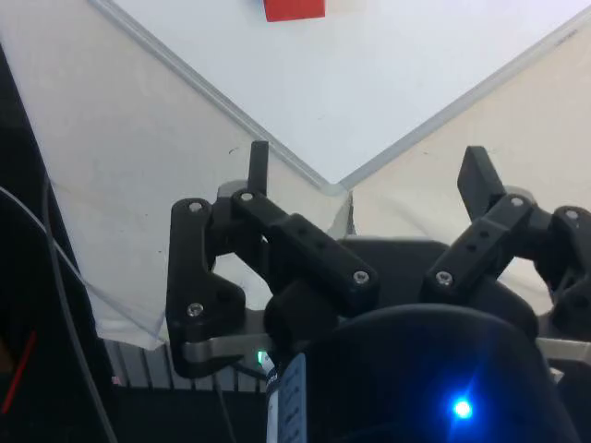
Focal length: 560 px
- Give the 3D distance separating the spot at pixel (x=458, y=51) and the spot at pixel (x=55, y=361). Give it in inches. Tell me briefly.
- ~35.0 inches
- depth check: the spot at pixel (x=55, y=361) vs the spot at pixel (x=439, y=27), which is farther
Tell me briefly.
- Farther: the spot at pixel (x=55, y=361)
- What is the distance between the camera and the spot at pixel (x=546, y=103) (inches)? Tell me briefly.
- Maybe 23.5 inches.
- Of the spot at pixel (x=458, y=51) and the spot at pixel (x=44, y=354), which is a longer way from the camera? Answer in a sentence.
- The spot at pixel (x=44, y=354) is further.
